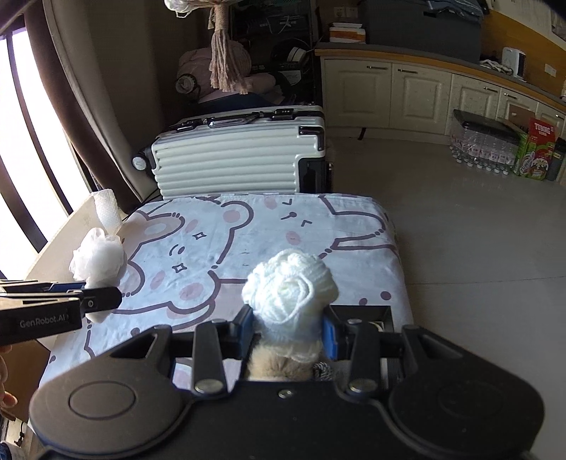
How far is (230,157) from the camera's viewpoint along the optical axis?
62.9 centimetres

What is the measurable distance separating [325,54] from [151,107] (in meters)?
0.86

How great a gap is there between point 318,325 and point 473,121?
141.9 cm

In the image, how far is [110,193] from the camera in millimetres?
593

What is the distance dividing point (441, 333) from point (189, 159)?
0.78 m

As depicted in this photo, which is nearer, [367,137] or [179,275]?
[179,275]

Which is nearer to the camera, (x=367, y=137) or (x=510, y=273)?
(x=510, y=273)

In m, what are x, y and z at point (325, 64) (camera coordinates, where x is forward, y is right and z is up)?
(1.091, 0.185, 0.911)

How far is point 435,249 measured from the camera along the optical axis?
0.73m

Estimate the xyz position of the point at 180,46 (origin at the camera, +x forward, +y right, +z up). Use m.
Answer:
(0.843, -0.477, 0.879)

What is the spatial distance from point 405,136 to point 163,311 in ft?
4.75

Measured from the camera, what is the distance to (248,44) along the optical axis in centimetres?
109.9

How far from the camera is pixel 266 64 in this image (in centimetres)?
101.1

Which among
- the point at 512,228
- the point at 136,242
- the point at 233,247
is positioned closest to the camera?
the point at 233,247

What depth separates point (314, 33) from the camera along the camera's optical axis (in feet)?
3.55

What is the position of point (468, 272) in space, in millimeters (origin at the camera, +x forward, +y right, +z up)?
(653, 537, -82)

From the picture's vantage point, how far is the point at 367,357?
6.9 cm

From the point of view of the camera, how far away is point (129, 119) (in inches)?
24.29

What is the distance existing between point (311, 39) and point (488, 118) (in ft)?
3.56

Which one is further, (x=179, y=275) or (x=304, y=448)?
(x=179, y=275)

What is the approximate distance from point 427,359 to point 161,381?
72 mm

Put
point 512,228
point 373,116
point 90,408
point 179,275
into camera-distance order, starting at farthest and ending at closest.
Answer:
point 373,116 → point 512,228 → point 179,275 → point 90,408

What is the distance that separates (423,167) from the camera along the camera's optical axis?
1.10 metres
